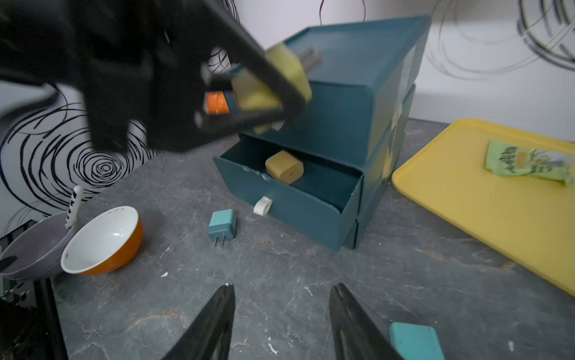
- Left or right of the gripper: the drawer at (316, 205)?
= right
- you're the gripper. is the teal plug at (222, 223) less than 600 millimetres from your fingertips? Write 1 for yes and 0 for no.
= 1
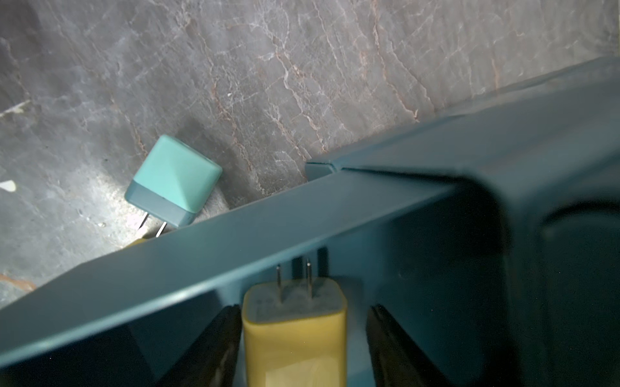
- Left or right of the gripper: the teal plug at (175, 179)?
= left
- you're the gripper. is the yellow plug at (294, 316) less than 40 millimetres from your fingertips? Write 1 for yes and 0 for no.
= 1
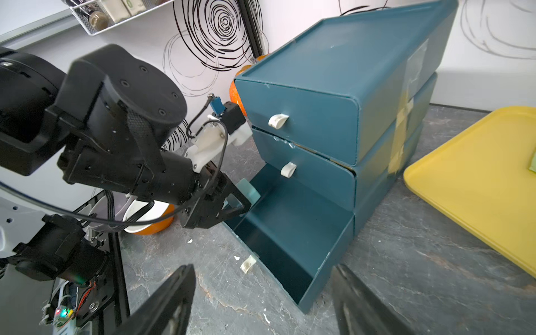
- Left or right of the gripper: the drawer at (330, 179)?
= right
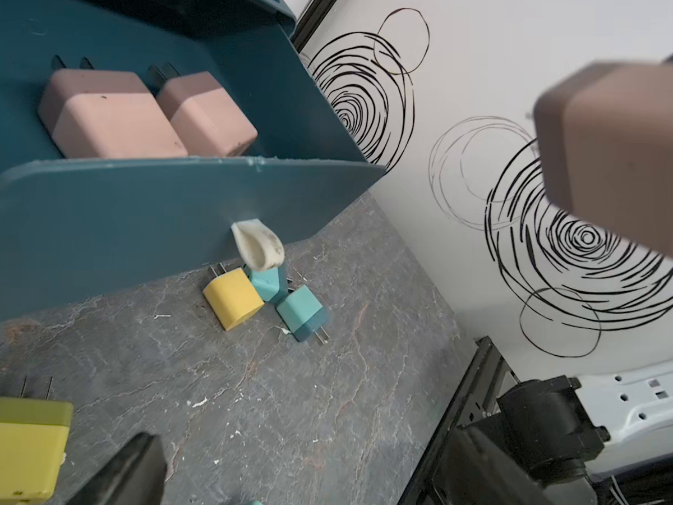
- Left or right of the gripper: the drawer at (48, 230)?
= left
